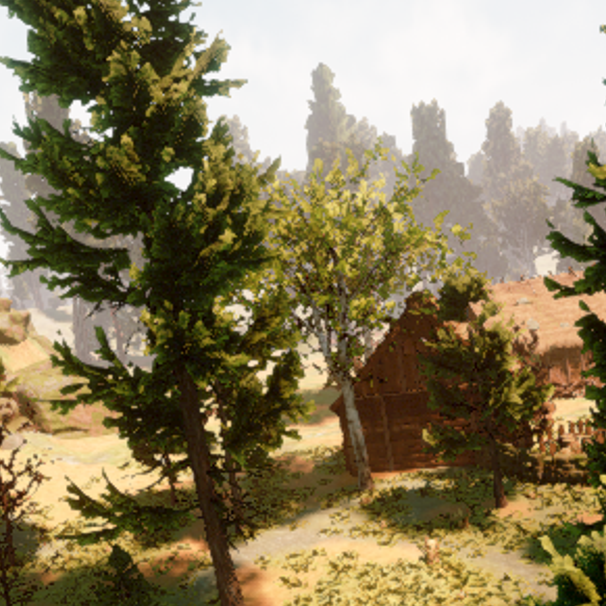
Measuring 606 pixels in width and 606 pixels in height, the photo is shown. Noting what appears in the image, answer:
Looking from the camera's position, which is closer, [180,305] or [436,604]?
[180,305]

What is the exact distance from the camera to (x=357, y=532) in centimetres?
2372

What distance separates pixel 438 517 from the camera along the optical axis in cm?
2409

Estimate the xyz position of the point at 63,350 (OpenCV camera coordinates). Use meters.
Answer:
(-5.43, 1.13, 14.88)

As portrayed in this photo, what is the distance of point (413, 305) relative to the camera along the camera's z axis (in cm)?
3032

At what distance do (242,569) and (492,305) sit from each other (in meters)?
12.7

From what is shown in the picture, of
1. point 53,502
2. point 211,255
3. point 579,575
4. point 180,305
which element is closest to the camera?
point 579,575

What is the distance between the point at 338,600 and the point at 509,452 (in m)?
11.4

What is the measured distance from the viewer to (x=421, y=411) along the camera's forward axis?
30.9 metres

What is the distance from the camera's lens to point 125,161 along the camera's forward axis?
1428 cm

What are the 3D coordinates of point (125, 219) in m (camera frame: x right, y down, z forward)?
(-4.42, -2.00, 16.70)

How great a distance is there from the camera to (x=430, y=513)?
24552 mm

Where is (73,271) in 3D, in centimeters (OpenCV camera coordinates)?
(-641, -80, 1855)

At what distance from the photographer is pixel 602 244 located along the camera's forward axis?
12.1m

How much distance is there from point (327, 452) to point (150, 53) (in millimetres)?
24629

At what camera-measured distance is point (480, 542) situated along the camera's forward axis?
70.1 ft

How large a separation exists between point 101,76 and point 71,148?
7.13 ft

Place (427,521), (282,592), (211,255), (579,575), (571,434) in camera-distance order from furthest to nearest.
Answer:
(571,434) → (427,521) → (282,592) → (211,255) → (579,575)

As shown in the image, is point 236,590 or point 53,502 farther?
point 53,502

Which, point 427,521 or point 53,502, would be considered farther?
point 53,502

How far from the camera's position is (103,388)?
16438mm

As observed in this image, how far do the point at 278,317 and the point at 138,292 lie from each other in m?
4.62

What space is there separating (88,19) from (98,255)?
542cm
